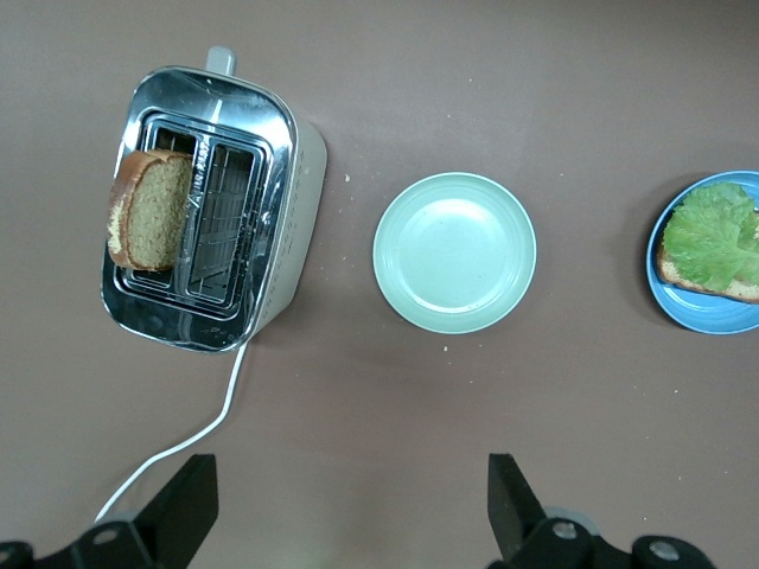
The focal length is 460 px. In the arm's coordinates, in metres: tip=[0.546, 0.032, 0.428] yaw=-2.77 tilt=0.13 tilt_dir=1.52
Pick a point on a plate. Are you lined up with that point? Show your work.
Plate: pixel (454, 240)
Spot straight below the gripper: (393, 268)
Gap right in the image: about 0.077 m
Gap up in the image: about 0.034 m
Image right, in the arm's axes = (cos(yaw), sin(yaw)) = (cos(-2.77), sin(-2.77)) = (-0.932, -0.363)
Image up, in the arm's axes = (-sin(yaw), cos(yaw)) = (0.363, -0.932)
Move = gap right * image right + gap up * image up = 0.077 * (-0.932, -0.363) + 0.034 * (0.363, -0.932) = (-0.059, -0.060) m
Target = tip + move = (0.546, 0.032) + (-0.059, -0.060) = (0.487, -0.028) m
Length of the move = sqrt((-0.059)^2 + (-0.060)^2) = 0.084 m
Lined up (within 0.02 m)? 0.084 >= 0.02, so no
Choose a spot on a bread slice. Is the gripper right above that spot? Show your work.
Bread slice: pixel (151, 186)
Spot straight below the gripper: (393, 268)
Gap right in the image: about -0.191 m
Gap up in the image: about 0.104 m
Image right, in the arm's axes = (cos(yaw), sin(yaw)) = (cos(-2.77), sin(-2.77)) = (-0.932, -0.363)
Image up, in the arm's axes = (-sin(yaw), cos(yaw)) = (0.363, -0.932)
Move = gap right * image right + gap up * image up = -0.191 * (-0.932, -0.363) + 0.104 * (0.363, -0.932) = (0.216, -0.028) m
Target = tip + move = (0.546, 0.032) + (0.216, -0.028) = (0.762, 0.004) m
Length of the move = sqrt(0.216^2 + (-0.028)^2) = 0.218 m
Lined up (within 0.02 m)? 0.218 >= 0.02, so no
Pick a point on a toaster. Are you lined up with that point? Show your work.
Toaster: pixel (259, 159)
Spot straight below the gripper: (393, 268)
Gap right in the image: about -0.108 m
Gap up in the image: about 0.125 m
Image right, in the arm's axes = (cos(yaw), sin(yaw)) = (cos(-2.77), sin(-2.77)) = (-0.932, -0.363)
Image up, in the arm's axes = (-sin(yaw), cos(yaw)) = (0.363, -0.932)
Move = gap right * image right + gap up * image up = -0.108 * (-0.932, -0.363) + 0.125 * (0.363, -0.932) = (0.146, -0.077) m
Target = tip + move = (0.546, 0.032) + (0.146, -0.077) = (0.692, -0.045) m
Length of the move = sqrt(0.146^2 + (-0.077)^2) = 0.165 m
Lined up (within 0.02 m)? 0.165 >= 0.02, so no
